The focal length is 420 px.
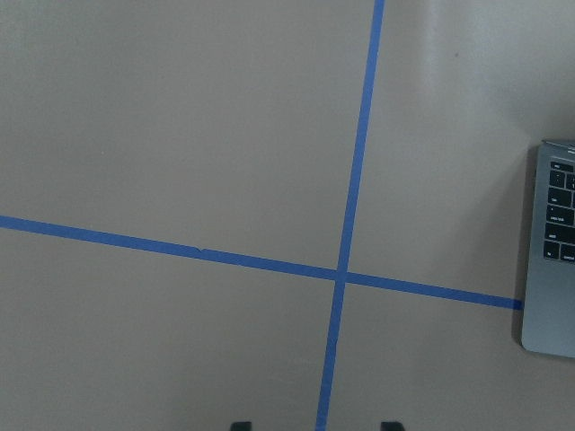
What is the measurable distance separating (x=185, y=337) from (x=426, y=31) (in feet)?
1.275

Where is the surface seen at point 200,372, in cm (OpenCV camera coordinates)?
(-7.6, 13.7, 36.8)

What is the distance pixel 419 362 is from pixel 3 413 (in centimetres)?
36.6

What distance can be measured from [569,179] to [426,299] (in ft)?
0.662

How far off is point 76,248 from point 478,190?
0.387 meters

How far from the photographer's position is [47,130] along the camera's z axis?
0.374 meters

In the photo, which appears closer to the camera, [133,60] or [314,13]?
[133,60]

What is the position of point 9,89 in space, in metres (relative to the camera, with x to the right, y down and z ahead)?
(-0.250, -0.115, 0.373)

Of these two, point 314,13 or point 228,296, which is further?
point 314,13

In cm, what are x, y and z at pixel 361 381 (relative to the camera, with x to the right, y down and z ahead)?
(6.9, 15.2, 38.6)

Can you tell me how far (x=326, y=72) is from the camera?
417 mm

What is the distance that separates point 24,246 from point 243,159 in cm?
20.6

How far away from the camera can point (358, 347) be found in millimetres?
389

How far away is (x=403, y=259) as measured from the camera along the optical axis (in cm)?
40.5

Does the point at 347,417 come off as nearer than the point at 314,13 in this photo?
Yes

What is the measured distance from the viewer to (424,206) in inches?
16.32

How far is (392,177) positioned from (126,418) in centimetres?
32.7

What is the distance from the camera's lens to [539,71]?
1.479 feet

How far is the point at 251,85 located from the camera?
40.4 cm

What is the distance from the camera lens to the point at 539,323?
0.411m

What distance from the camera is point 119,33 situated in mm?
392
